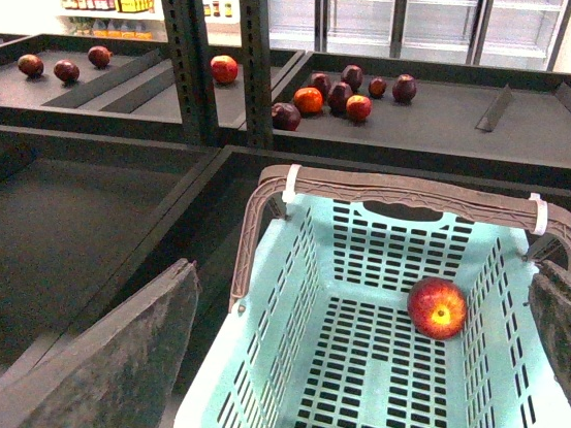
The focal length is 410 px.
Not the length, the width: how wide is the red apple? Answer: Around 3.0in
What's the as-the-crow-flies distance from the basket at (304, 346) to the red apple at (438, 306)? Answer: Around 7.2in
